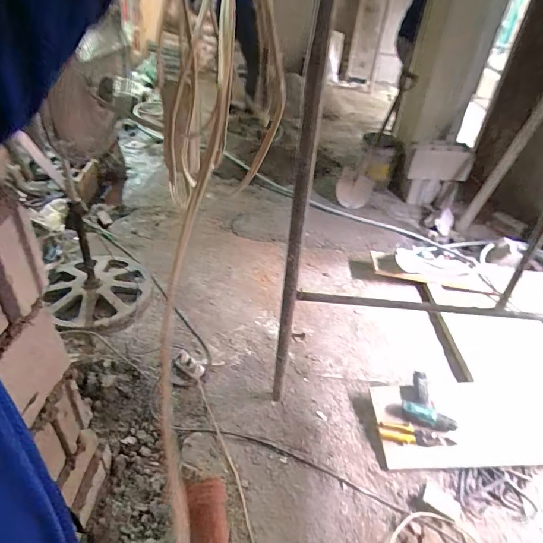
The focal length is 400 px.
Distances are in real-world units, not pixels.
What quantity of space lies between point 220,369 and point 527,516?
42.25 inches

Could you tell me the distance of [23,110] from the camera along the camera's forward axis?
1.035 feet

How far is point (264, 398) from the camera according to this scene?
1462 mm

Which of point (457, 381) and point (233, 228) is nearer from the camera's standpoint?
point (457, 381)

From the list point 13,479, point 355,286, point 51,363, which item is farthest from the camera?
point 355,286

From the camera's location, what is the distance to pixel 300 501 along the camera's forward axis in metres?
1.184

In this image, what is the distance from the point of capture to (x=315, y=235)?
96.78 inches

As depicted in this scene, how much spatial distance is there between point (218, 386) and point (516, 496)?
3.292ft

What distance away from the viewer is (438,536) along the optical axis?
1.101 m

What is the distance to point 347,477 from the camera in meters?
1.242

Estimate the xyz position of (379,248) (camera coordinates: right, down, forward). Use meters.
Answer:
(0.612, -0.130, 2.283)

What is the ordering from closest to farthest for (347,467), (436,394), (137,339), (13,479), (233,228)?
(13,479), (347,467), (436,394), (137,339), (233,228)

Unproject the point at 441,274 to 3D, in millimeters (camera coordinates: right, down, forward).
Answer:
(873, 17, 2062)

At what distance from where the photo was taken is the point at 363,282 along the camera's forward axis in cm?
206.7

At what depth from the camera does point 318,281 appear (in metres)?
2.067

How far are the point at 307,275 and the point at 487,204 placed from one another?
1366 millimetres

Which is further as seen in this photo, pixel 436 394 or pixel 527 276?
pixel 527 276

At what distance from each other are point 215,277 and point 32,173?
1372 mm

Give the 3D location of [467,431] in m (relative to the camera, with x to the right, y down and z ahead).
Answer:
(0.653, 0.532, 1.336)

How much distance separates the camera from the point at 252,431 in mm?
1340

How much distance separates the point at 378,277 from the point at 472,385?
0.740 metres

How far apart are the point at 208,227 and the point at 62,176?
39.35 inches

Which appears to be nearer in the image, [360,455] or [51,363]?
[51,363]
